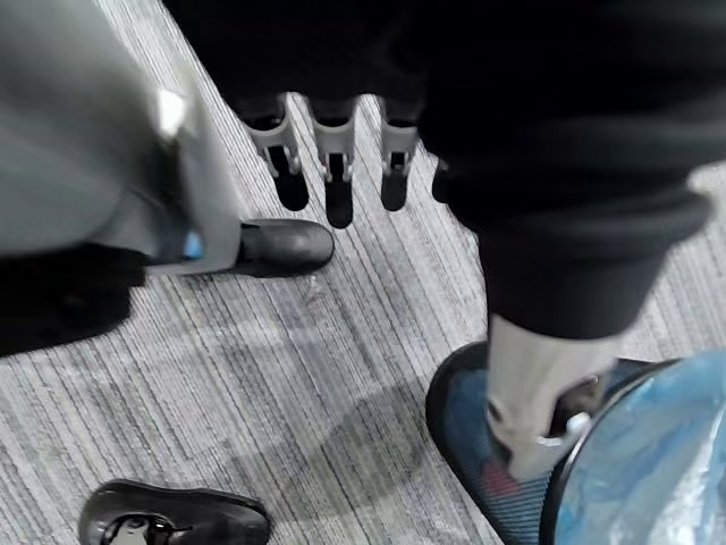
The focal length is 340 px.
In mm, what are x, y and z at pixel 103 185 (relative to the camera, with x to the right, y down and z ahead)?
(-87, -31, 111)

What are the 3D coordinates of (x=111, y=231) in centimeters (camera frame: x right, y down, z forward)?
(-9.3, -1.8, 12.2)

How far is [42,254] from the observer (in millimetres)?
101

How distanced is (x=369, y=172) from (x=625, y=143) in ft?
1.406

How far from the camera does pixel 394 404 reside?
439 mm

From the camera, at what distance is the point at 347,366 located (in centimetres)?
43.3

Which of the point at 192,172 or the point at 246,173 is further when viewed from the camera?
the point at 246,173

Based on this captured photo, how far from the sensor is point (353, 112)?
0.122 m

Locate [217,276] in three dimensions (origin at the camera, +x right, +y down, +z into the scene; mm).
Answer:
(-185, -6, 407)

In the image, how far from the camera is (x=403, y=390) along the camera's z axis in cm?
44.3

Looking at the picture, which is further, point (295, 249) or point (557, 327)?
point (295, 249)

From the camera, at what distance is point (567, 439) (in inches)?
3.37

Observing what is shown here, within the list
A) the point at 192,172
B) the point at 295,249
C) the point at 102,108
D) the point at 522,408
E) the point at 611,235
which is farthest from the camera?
the point at 295,249

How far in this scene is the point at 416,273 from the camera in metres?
0.457

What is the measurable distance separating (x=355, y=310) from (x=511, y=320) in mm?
377

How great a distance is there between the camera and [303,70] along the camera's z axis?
0.224ft

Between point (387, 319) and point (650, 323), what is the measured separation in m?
0.385

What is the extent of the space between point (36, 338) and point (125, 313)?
2.6 cm

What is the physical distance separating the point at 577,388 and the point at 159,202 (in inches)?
6.55

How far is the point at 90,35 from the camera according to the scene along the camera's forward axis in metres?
0.118

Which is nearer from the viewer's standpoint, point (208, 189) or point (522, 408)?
point (522, 408)

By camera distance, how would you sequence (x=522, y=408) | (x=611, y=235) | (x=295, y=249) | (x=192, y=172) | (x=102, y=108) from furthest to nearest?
(x=295, y=249) → (x=192, y=172) → (x=102, y=108) → (x=522, y=408) → (x=611, y=235)

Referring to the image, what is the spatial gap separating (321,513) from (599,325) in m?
0.457
